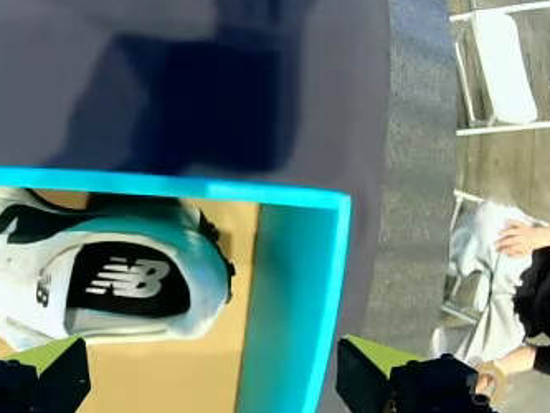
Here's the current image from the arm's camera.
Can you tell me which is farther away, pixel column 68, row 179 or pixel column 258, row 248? pixel column 258, row 248
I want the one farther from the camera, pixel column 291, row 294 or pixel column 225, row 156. pixel column 225, row 156
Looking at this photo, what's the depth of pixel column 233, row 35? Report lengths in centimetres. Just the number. 29.1
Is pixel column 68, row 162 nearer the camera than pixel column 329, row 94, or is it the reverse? pixel column 68, row 162
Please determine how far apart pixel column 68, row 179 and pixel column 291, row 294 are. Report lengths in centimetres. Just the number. 15.8
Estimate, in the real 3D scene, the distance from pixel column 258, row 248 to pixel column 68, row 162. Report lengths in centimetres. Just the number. 18.0
